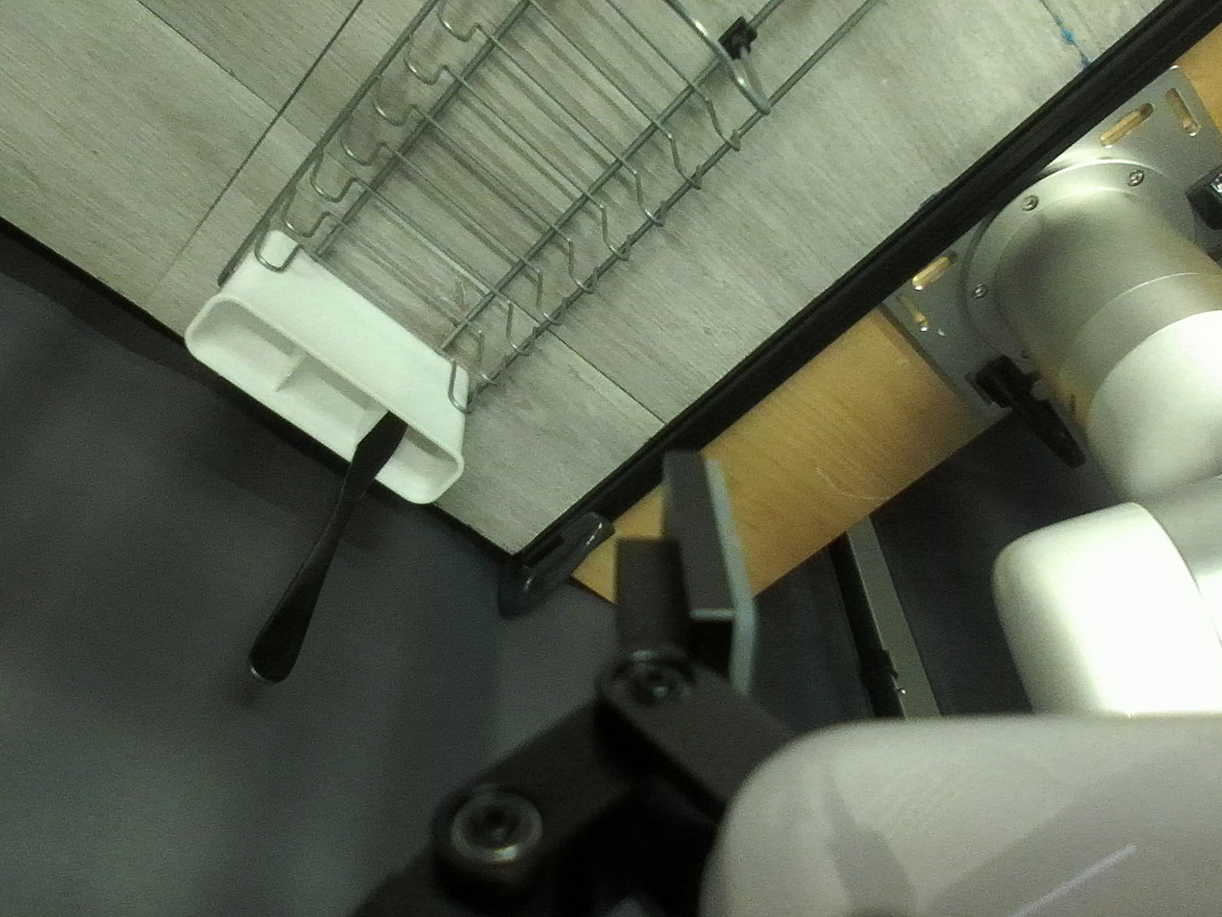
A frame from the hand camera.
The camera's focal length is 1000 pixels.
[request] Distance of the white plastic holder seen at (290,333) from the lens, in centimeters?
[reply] I'd say 51.0 centimeters.
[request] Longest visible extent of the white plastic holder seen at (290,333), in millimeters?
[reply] I'd put the white plastic holder seen at (290,333) at 151 millimeters.
